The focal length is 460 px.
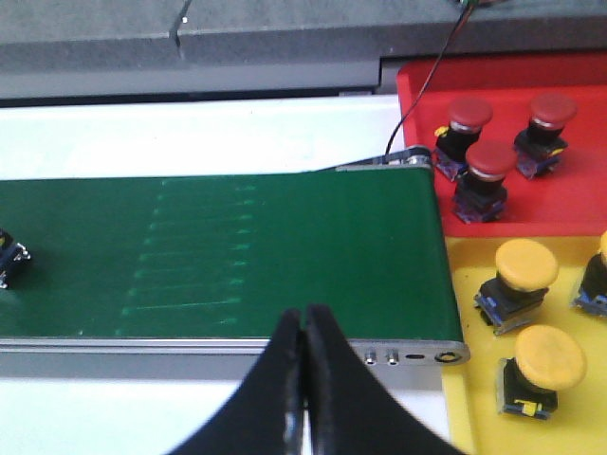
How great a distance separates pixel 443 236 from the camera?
0.332 metres

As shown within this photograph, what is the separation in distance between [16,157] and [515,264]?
0.532 meters

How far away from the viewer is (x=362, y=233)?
339 millimetres

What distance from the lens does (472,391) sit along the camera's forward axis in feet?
1.064

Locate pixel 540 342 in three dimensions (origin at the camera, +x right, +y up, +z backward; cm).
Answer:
(13.3, -7.1, -26.6)

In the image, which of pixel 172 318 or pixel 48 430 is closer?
pixel 172 318

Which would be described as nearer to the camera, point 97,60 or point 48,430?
point 48,430

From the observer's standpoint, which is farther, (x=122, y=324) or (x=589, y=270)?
(x=589, y=270)

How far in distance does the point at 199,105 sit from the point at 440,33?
288mm

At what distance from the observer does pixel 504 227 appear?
37.3cm

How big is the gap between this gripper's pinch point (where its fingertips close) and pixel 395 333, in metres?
0.184

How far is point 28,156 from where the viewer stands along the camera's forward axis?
53.6 cm

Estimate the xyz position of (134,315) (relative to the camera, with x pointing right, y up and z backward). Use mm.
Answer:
(-117, -66, -316)

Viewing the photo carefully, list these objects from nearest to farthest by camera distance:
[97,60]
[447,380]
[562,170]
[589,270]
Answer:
[447,380]
[589,270]
[562,170]
[97,60]

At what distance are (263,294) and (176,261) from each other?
72 mm

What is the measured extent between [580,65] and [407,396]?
15.81 inches

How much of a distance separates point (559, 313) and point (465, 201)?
4.38 inches

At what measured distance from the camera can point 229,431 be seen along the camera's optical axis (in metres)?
0.067

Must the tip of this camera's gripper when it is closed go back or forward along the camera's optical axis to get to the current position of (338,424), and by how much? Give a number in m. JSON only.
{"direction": "back", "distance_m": 0.049}

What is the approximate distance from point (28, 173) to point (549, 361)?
0.527 metres

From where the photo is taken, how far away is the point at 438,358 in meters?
0.290

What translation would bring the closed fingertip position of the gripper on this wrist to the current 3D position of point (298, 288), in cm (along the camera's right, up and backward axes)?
(-0.6, -1.7, -19.9)

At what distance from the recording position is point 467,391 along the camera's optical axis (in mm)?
299

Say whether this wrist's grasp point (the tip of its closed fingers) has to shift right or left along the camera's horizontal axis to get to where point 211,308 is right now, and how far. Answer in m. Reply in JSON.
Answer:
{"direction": "left", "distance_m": 0.065}

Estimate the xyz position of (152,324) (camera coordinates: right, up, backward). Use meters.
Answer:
(-0.103, -0.071, -0.311)

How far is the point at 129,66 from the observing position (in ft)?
1.745

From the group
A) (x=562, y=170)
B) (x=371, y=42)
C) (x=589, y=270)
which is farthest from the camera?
(x=371, y=42)
